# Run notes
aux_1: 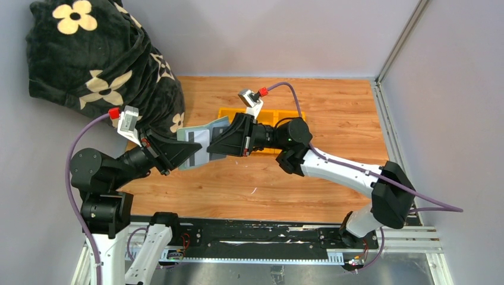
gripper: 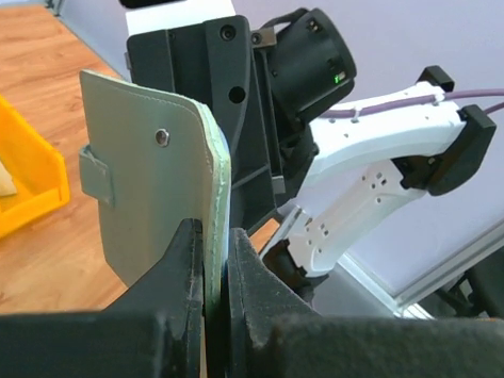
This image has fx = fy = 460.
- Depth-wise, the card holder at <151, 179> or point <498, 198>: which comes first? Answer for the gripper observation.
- the card holder at <151, 179>
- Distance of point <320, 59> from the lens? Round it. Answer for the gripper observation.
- approx. 12 inches
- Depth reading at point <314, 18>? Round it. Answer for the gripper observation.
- approx. 12 inches
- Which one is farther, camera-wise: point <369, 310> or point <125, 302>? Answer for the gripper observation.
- point <369, 310>
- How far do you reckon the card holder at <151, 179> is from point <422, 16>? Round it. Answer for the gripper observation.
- approx. 29 inches
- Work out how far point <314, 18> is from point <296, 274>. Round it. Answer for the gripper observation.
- approx. 17 inches
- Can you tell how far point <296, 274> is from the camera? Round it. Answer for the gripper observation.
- approx. 26 inches
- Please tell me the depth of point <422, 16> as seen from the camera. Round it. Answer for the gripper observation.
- approx. 30 inches
